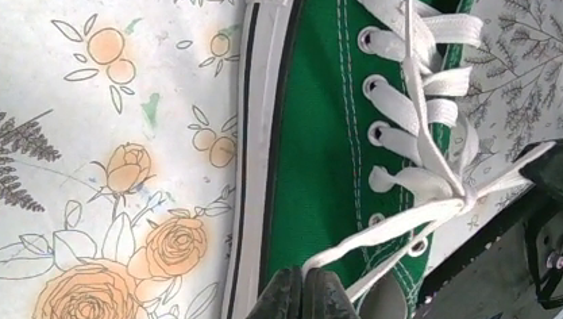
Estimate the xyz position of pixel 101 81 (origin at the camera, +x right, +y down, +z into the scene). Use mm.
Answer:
(-61, -26, 206)

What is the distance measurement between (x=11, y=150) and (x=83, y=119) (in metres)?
0.025

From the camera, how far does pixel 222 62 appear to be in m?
0.230

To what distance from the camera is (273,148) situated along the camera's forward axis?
0.733 ft

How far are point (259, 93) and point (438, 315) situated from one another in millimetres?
207

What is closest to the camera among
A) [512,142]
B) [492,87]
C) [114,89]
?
[114,89]

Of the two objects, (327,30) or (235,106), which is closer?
(327,30)

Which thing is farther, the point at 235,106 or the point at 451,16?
the point at 235,106

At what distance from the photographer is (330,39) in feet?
0.708

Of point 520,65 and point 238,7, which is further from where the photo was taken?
point 520,65

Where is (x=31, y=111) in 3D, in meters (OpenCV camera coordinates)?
(-0.081, -0.015, 0.196)

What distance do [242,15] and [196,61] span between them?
1.01 inches

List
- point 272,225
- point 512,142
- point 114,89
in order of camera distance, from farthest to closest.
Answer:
point 512,142 > point 272,225 > point 114,89

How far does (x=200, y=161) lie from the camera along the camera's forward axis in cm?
23.5

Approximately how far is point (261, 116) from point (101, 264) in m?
0.082

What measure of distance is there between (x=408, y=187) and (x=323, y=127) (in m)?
0.040

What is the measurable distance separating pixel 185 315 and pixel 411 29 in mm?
149

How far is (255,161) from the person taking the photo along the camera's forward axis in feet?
0.749

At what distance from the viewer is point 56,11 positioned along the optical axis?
7.62 inches

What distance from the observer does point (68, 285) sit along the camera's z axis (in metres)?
0.217

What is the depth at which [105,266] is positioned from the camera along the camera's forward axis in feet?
0.733

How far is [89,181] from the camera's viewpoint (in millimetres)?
212

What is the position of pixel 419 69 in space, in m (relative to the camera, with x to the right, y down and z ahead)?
(0.050, -0.032, 0.211)
